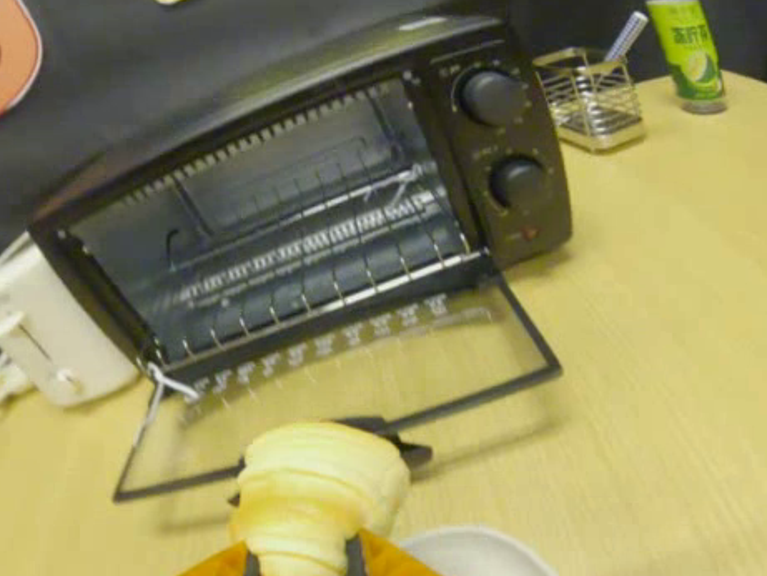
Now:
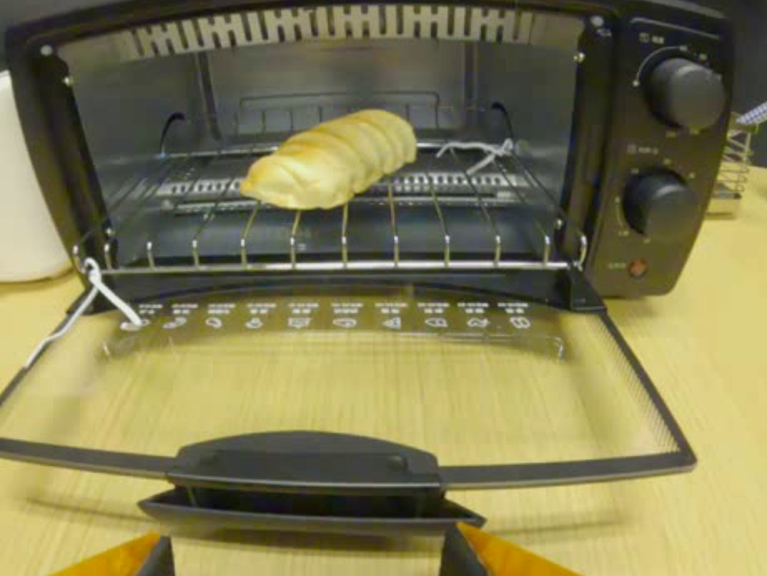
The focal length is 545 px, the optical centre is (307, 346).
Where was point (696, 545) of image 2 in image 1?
[628, 427]
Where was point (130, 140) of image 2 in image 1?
[145, 264]
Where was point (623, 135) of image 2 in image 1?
[465, 148]
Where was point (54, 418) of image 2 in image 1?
[165, 473]
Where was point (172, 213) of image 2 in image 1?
[197, 310]
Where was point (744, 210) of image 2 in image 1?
[652, 127]
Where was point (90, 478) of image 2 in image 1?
[202, 494]
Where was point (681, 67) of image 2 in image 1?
[480, 81]
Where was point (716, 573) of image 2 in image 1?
[645, 449]
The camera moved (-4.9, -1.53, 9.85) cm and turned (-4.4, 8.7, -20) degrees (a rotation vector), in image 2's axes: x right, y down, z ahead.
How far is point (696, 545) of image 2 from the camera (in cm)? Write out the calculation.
Match in image 1: (628, 427)
Lens distortion: too large to triangulate
Depth ~ 15.3 cm
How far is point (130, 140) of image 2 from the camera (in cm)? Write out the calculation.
Match in image 1: (145, 264)
Lens distortion: too large to triangulate
Depth ~ 27.6 cm
